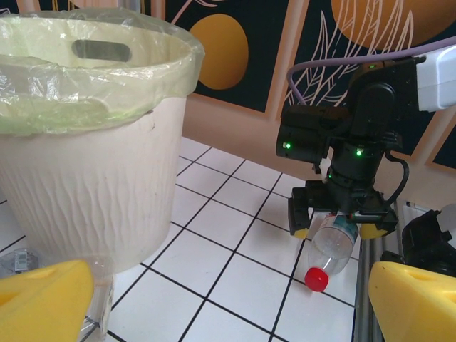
(1) Would an arrow drawn from the gripper pointing away from the bottle at pixel (334, 246) aim to the left or right?
Solution: left
(2) Is the bottle at pixel (334, 246) most distant from the left or right edge of the photo?
Solution: left
